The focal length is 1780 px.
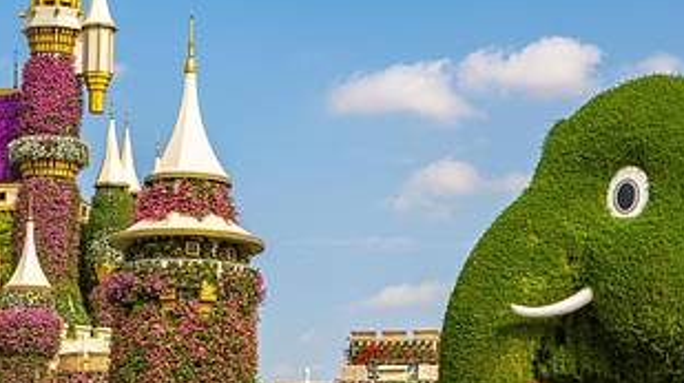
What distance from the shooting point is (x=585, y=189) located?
11694mm

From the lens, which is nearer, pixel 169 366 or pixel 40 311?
pixel 169 366

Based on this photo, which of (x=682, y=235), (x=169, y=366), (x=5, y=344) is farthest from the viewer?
(x=5, y=344)

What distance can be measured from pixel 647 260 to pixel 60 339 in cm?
2626

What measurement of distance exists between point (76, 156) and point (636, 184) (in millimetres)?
28693

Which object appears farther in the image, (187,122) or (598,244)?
(187,122)

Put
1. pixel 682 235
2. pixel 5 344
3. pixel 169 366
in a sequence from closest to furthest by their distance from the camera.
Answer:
pixel 682 235
pixel 169 366
pixel 5 344

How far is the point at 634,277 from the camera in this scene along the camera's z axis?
1120 cm

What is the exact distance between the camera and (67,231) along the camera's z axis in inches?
1527

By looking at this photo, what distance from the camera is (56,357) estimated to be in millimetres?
35792

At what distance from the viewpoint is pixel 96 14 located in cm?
4406

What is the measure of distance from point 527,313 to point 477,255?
0.65m

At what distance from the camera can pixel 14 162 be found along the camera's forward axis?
130ft

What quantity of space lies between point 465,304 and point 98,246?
30090mm

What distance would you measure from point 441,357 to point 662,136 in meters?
2.07

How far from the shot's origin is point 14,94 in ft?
138

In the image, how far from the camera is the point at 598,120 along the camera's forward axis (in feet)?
39.2

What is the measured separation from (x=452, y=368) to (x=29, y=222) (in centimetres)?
2686

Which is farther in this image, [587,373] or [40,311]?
[40,311]

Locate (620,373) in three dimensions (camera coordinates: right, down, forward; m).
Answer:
(1.79, 1.16, 11.39)

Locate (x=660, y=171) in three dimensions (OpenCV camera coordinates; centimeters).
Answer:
(207, -13, 1161)

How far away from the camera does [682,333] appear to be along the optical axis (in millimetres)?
11112

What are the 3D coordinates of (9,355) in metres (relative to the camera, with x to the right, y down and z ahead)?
(-6.61, 3.25, 35.16)
